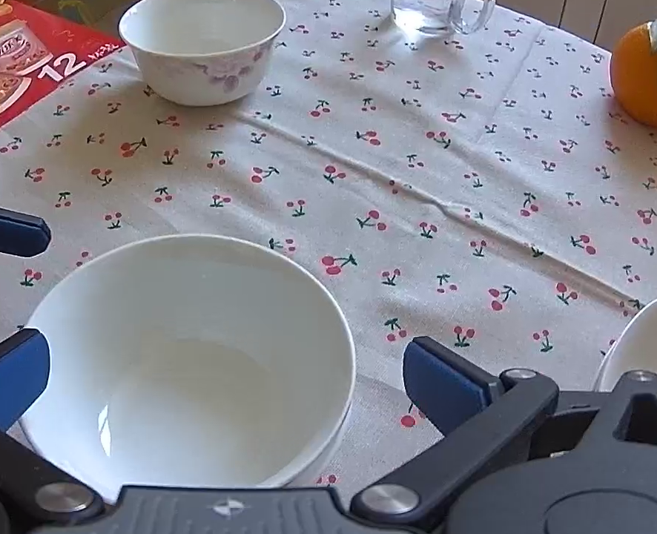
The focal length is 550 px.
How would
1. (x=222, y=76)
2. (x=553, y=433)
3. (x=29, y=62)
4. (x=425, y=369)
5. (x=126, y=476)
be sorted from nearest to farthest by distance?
(x=553, y=433), (x=425, y=369), (x=126, y=476), (x=222, y=76), (x=29, y=62)

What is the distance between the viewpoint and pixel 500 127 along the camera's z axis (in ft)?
1.190

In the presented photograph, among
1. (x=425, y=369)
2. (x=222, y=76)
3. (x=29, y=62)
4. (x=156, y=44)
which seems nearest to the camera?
(x=425, y=369)

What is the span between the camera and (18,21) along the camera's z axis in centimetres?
47.9

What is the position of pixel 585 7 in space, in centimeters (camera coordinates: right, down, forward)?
(56.3, -51.4, 97.6)

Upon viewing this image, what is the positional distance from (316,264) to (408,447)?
104 millimetres

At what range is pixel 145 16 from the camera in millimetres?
342

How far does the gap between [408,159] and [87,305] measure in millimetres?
223

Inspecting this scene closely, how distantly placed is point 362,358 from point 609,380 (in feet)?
0.367

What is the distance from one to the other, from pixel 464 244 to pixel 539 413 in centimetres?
21.7

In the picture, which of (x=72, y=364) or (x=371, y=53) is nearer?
(x=72, y=364)

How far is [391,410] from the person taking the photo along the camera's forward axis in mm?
235

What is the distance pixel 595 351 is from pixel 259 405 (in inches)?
7.10

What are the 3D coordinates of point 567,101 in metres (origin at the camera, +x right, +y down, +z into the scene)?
(0.192, -0.122, 0.391)

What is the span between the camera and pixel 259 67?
1.088ft

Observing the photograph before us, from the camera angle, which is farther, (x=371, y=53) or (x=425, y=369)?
(x=371, y=53)

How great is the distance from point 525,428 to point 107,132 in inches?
12.74

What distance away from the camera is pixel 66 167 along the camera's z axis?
0.311 metres

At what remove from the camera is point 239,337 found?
0.183m

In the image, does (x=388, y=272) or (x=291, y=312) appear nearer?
(x=291, y=312)

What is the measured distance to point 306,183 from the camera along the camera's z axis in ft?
1.035

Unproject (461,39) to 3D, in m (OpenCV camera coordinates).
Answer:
(0.120, -0.188, 0.435)

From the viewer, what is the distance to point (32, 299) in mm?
251
